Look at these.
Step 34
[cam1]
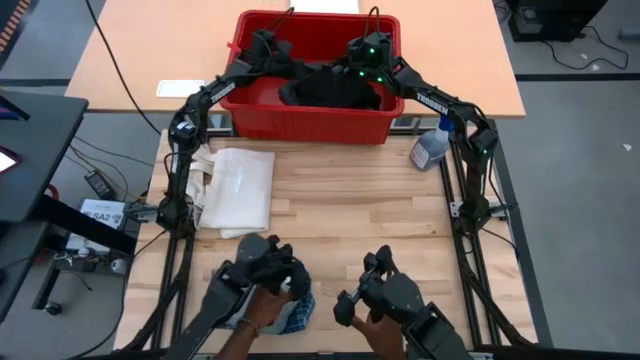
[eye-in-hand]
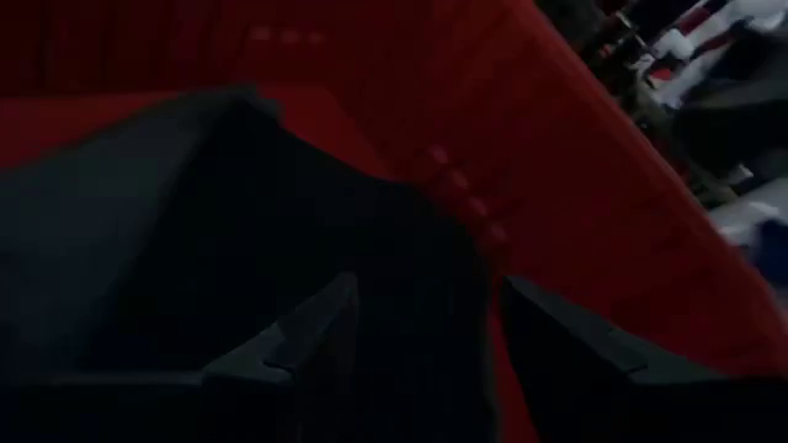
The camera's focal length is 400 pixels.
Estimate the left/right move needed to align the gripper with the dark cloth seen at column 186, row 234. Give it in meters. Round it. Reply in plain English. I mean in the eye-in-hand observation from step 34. I need to move sideways to line up with the dark cloth seen at column 186, row 234, and the move is 0.11 m to the left.
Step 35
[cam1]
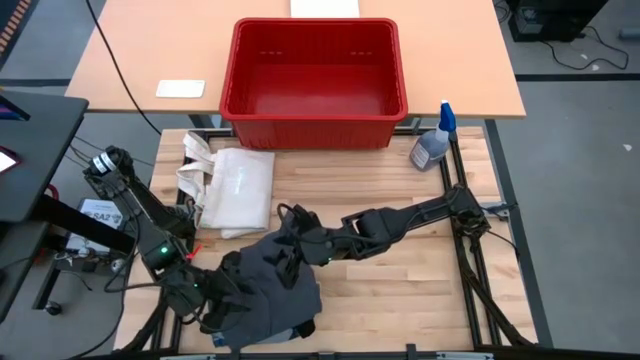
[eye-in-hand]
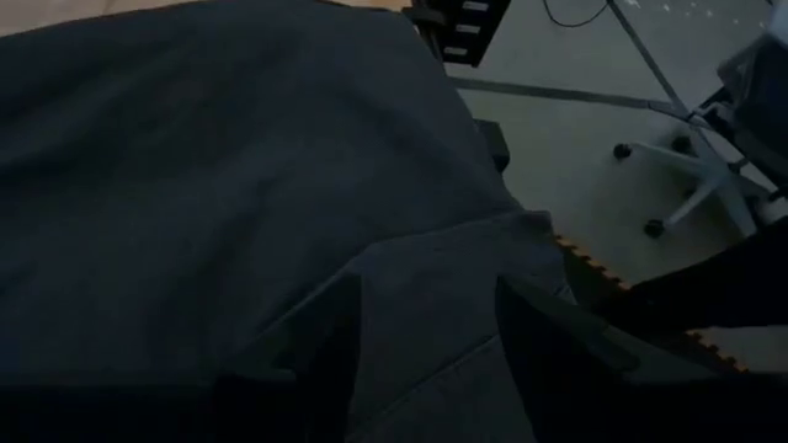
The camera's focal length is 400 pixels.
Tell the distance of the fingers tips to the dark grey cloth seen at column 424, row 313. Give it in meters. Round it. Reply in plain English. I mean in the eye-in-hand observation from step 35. The straight-line distance between the gripper tips and the dark grey cloth seen at column 424, row 313 is 0.05 m.
